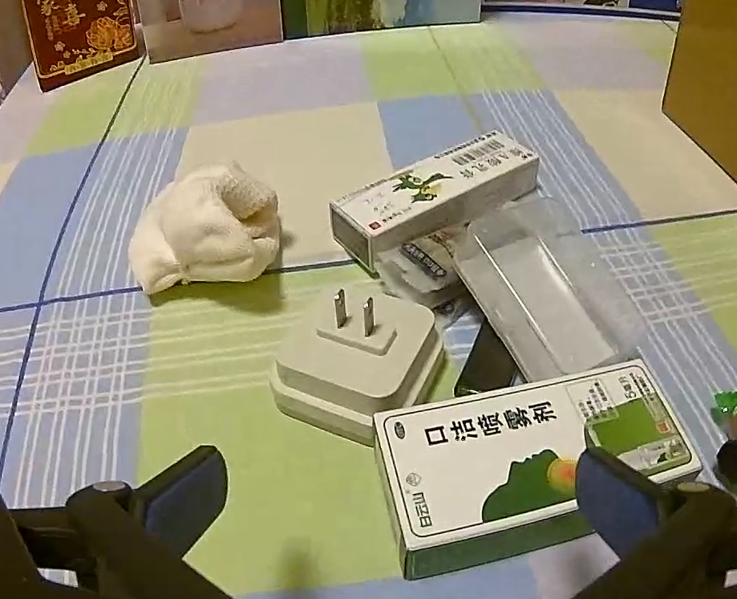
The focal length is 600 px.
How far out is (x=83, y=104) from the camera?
0.475m

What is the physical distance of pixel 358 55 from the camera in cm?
51.0

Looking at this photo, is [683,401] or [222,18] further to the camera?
[222,18]

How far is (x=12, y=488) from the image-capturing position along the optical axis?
0.228m

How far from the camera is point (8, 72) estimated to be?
1270 millimetres

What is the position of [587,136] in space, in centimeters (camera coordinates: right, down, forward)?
(16.0, -12.1, 41.1)

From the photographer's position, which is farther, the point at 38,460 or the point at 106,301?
the point at 106,301

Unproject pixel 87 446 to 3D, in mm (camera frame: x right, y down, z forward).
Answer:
(-128, 65, 244)

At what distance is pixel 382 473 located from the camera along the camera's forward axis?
21.9 cm

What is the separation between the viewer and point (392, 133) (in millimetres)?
413

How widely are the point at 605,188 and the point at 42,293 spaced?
35.5 cm

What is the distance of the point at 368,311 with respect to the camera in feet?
0.791

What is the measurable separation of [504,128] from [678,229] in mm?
149

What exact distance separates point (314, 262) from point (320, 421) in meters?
0.105

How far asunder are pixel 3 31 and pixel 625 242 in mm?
1520

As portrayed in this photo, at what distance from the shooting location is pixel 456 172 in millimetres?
331

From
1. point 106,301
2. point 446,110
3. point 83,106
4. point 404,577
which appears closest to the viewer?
point 404,577

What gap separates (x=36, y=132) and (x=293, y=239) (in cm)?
29.2

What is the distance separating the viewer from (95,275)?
324 millimetres

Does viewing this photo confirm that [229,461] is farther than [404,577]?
Yes

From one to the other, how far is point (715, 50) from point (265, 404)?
14.93 inches

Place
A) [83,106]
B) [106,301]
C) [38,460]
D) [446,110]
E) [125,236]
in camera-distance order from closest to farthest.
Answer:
[38,460], [106,301], [125,236], [446,110], [83,106]

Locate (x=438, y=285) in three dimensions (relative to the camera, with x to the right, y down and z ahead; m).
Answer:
(0.033, -0.007, 0.281)
